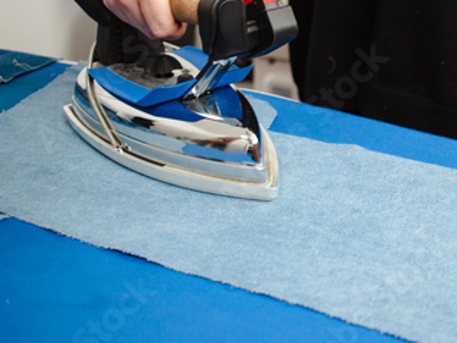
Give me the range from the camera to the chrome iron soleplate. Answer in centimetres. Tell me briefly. Approximately 61.1 centimeters.
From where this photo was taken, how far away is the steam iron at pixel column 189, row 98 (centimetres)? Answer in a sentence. I'd estimate 64.9 centimeters.
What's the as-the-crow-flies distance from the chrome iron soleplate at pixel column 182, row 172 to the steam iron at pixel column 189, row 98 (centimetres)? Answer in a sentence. That's roughly 7.4 centimeters.
